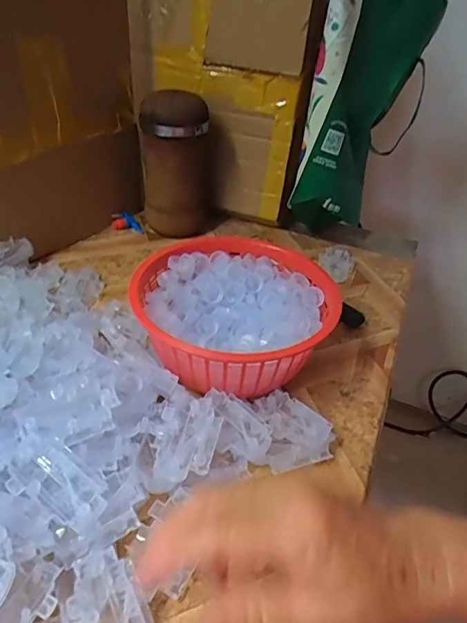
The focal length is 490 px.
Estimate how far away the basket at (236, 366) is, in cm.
46.2
